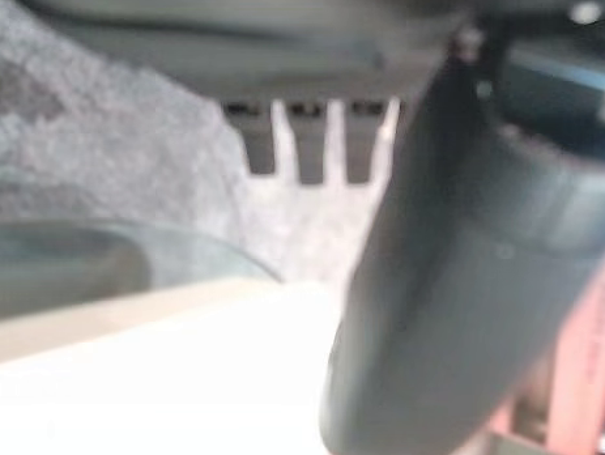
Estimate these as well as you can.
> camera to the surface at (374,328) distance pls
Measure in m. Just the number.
0.073
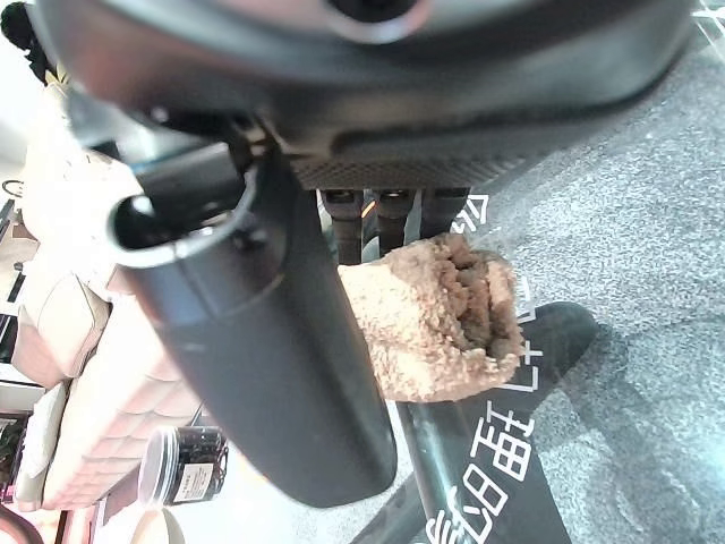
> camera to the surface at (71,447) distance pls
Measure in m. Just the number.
1.063
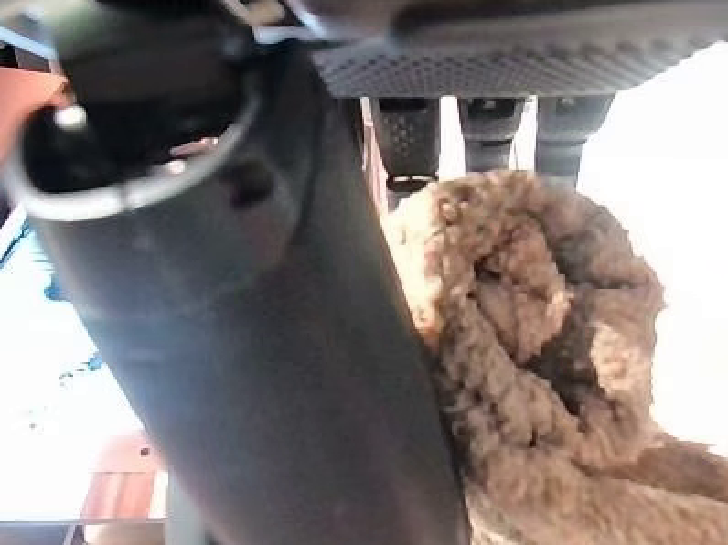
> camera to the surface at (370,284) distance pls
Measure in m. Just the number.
0.069
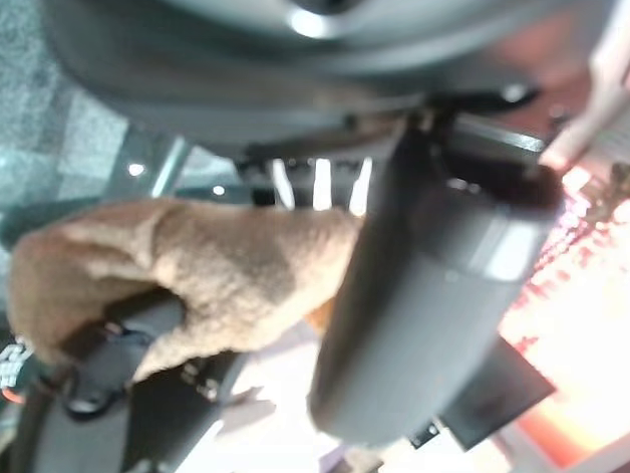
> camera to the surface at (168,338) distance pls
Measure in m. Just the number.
0.120
